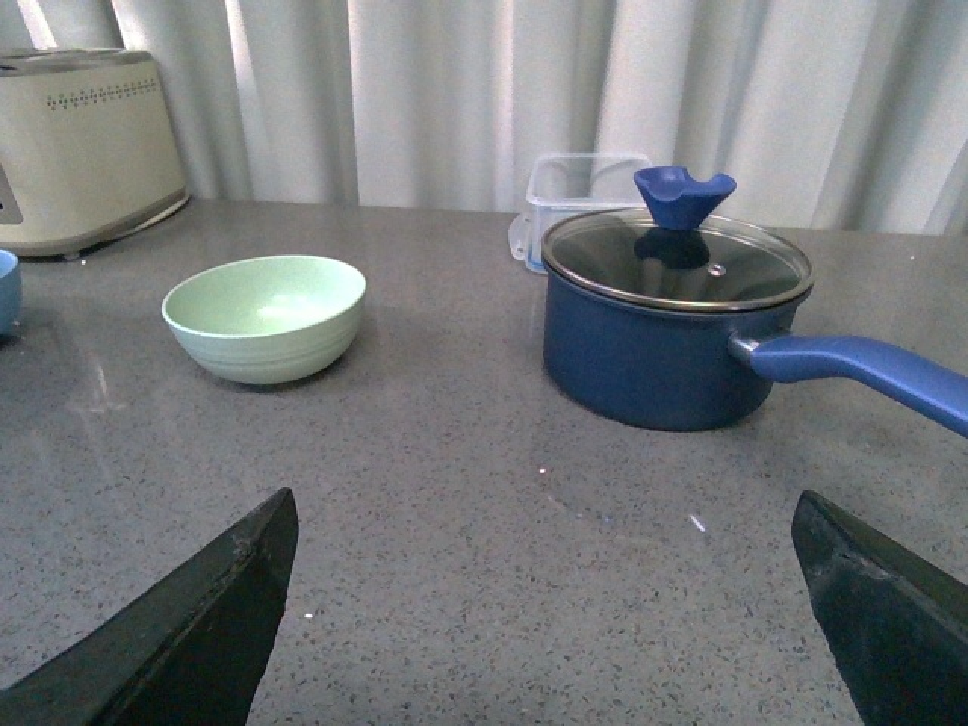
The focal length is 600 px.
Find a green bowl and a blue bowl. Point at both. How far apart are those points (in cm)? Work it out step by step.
Green bowl: pixel (260, 318), depth ~ 47.4 cm
Blue bowl: pixel (11, 295), depth ~ 45.2 cm
Difference in the image plane ~ 18.3 cm
Depth difference = 47.4 - 45.2 = 2.2 cm
Total distance = sqrt(difference in the image plane**2 + depth difference**2) = sqrt(18.3**2 + 2.2**2) = 18.4 cm
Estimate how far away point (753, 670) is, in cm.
24.1
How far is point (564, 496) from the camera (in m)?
0.328
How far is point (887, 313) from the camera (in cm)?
53.2
